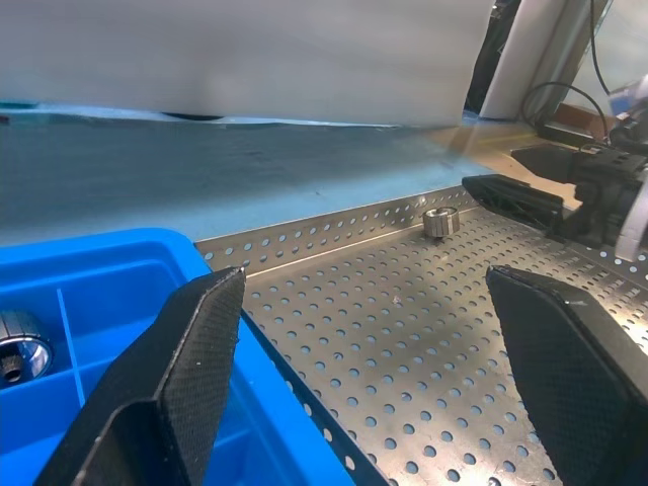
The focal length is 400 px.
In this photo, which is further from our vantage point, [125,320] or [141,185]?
[141,185]

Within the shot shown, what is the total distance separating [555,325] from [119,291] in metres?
0.20

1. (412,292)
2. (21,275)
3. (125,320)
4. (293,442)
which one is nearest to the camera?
(293,442)

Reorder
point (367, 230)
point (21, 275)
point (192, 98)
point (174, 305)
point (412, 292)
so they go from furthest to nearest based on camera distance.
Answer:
1. point (192, 98)
2. point (367, 230)
3. point (412, 292)
4. point (21, 275)
5. point (174, 305)

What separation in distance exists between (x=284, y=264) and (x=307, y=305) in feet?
0.16

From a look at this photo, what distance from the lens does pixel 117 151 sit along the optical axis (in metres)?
0.44

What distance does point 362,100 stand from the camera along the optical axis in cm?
69.1

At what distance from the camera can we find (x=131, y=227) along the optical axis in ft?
1.04

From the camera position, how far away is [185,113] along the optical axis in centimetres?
56.4

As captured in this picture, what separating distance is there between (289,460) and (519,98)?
1032mm

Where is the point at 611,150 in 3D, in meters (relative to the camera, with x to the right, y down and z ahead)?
(0.234, -0.079, 0.318)

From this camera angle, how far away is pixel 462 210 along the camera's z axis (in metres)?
0.47

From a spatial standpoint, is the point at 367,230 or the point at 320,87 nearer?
the point at 367,230

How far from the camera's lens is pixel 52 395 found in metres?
0.15

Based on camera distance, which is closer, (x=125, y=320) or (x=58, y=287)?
(x=58, y=287)

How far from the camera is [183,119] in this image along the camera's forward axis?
1.852 ft

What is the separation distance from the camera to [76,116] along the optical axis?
492 millimetres

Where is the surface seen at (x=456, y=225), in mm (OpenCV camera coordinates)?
(132, -21, 395)

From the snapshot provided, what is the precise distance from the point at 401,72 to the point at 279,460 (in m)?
0.70

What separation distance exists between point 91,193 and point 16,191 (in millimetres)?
57

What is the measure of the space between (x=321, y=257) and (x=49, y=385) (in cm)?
21.4

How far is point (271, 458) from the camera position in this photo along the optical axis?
0.445ft

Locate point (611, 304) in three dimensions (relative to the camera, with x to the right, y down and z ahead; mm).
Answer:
(254, 51, 345)
